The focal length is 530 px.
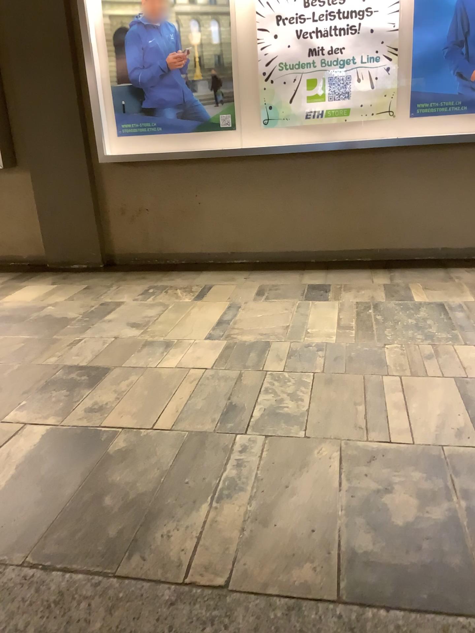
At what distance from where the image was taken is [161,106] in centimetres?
352

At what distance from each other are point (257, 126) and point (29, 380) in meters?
2.22

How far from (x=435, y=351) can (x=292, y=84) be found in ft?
6.66

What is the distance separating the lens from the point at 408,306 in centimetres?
267

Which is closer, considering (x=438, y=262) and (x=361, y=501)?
(x=361, y=501)

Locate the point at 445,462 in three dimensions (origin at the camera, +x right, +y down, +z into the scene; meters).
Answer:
(0.57, 0.41, 1.43)

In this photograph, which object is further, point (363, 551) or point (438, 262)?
point (438, 262)

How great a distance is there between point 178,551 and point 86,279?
276cm

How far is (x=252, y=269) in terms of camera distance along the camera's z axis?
3684 mm

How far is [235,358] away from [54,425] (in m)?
0.76

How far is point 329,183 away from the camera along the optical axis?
3512 mm

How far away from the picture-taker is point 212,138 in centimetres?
351

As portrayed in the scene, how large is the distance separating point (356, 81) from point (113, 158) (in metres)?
1.69

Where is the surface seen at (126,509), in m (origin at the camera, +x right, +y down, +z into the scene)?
(-0.28, 0.50, 1.32)

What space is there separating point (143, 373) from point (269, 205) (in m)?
1.93

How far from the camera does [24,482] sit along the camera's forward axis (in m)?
1.46

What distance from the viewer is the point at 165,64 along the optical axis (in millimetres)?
3414

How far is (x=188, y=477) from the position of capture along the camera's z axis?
4.70 feet

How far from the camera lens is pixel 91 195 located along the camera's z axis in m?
3.84

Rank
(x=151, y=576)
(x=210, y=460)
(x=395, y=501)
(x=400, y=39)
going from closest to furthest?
(x=151, y=576) → (x=395, y=501) → (x=210, y=460) → (x=400, y=39)

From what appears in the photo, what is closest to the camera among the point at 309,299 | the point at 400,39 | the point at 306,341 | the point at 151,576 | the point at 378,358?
the point at 151,576

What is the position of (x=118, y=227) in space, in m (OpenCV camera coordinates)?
(-0.87, -0.61, 3.91)

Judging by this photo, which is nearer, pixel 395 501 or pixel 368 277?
pixel 395 501
